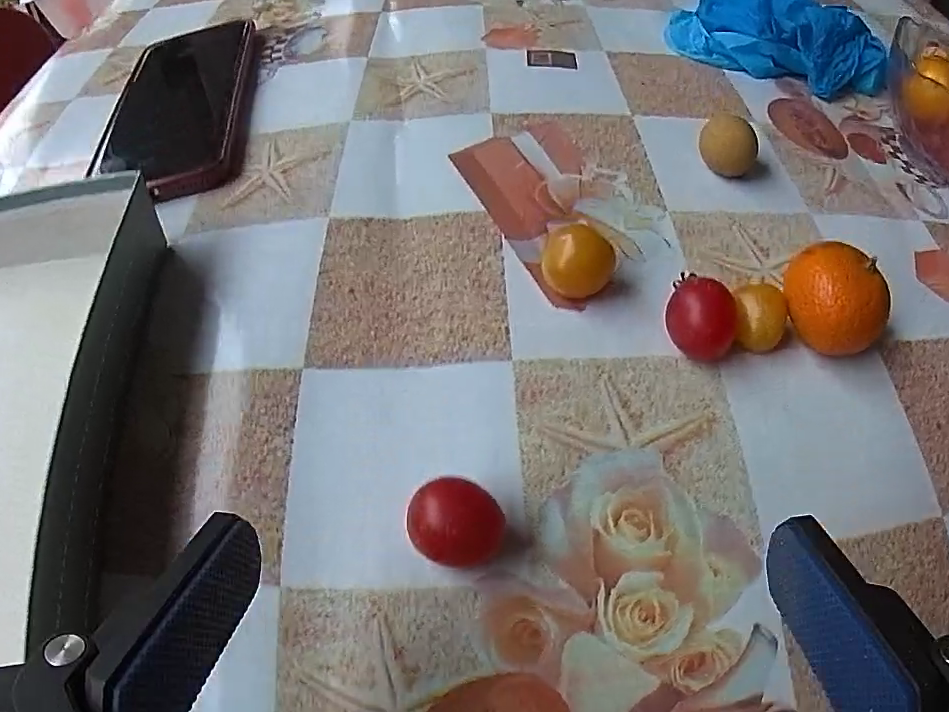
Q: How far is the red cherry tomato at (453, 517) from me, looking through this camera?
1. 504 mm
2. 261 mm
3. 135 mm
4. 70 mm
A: 3
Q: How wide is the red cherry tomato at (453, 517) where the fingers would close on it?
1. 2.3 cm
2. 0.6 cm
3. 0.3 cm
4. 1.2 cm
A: 1
